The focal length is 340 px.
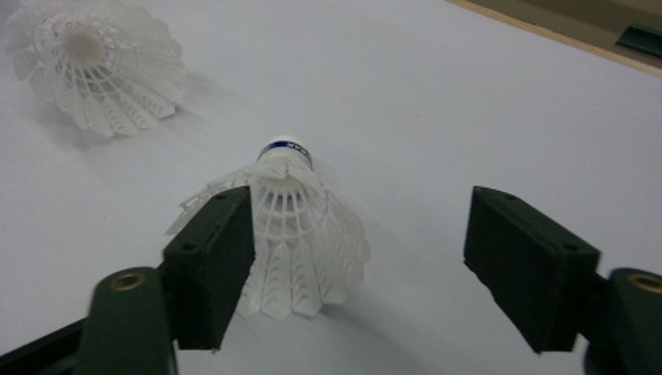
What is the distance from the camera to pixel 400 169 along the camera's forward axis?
18.9 centimetres

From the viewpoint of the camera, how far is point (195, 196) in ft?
0.50

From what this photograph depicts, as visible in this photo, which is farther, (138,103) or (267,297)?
(138,103)

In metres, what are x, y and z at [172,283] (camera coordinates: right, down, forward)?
(-0.031, 0.019, 0.066)

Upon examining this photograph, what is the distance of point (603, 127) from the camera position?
0.797 feet

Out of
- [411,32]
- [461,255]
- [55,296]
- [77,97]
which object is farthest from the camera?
[411,32]

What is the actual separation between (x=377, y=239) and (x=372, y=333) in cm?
4.3

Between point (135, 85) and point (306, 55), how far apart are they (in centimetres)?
12.2

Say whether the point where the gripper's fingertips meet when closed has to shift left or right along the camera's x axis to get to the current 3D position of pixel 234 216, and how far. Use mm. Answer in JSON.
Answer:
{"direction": "left", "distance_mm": 32}

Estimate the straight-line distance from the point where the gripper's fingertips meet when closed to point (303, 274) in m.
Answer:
0.04

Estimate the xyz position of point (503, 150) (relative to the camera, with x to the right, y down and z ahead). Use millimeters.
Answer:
(109, -24, 211)

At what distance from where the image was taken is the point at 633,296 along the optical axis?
0.191ft

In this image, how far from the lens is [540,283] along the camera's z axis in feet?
0.23

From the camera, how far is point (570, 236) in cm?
7.0

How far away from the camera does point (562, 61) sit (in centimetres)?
31.0

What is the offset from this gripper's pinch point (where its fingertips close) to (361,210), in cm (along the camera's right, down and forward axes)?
(0.7, 0.2, 5.4)

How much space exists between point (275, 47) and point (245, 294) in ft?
0.66

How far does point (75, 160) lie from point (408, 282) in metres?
0.17

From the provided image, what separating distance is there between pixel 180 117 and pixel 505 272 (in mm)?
184

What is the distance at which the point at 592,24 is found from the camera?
1.12 meters

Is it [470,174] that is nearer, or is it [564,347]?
[564,347]

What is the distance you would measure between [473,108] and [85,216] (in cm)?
23.9

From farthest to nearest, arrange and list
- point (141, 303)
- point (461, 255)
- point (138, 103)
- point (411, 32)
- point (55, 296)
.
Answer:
point (411, 32), point (138, 103), point (461, 255), point (55, 296), point (141, 303)

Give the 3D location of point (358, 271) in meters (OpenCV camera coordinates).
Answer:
(0.012, 0.035, 0.142)

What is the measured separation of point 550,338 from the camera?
69mm

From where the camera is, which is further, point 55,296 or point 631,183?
point 631,183

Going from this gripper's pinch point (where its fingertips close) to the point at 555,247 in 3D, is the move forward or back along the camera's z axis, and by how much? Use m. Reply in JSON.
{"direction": "back", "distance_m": 0.045}
